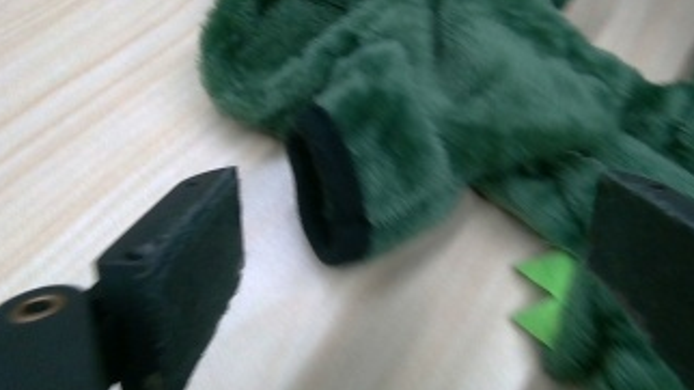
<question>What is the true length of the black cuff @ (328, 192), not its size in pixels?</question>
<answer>4.8 centimeters</answer>
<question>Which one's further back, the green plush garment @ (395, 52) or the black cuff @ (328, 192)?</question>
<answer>The green plush garment</answer>
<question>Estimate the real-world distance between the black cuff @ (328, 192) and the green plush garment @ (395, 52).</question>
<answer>5.6 centimeters</answer>
